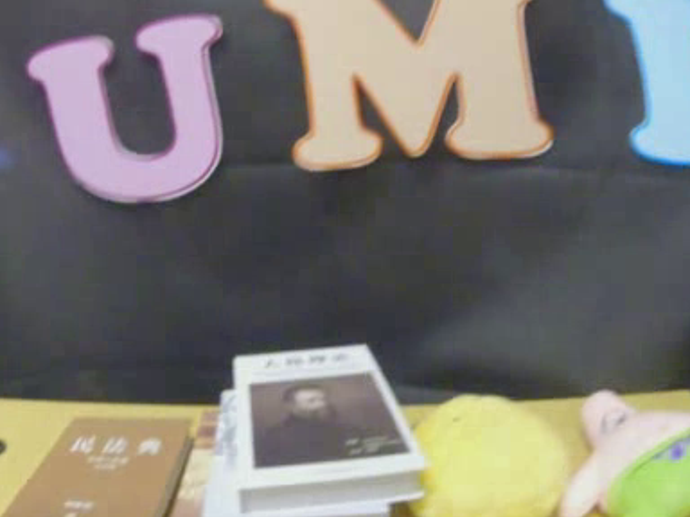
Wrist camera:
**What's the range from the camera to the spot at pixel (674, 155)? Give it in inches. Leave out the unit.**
29.9

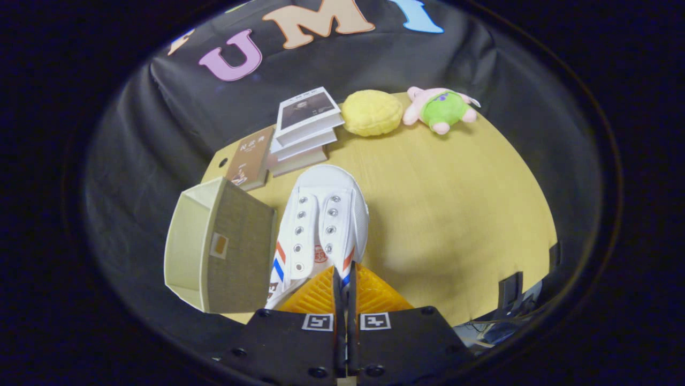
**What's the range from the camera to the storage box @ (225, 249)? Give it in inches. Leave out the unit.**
8.8

